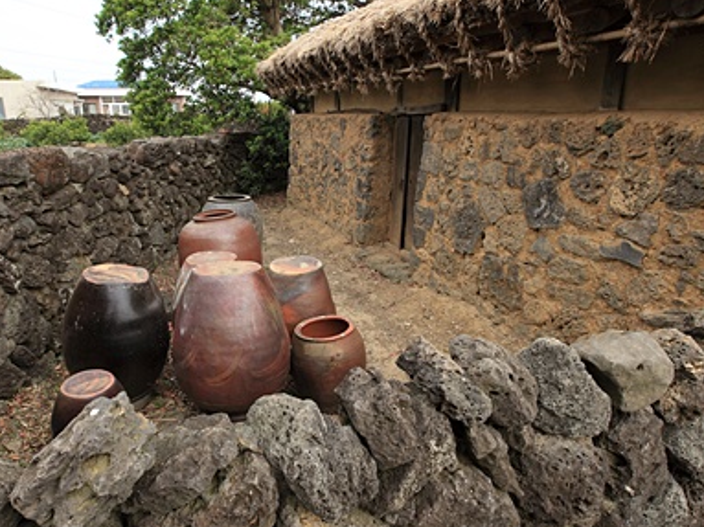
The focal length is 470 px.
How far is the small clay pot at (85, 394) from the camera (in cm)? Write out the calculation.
Edges: (50, 430), (120, 383)
Physical span ≈ 33.5 cm
Span in pixels = √((120 - 50)² + (430 - 383)²) = 84 px
Distance from the camera = focal length × physical span / span in pixels = 470 × 33.5 / 84 = 187.4 cm
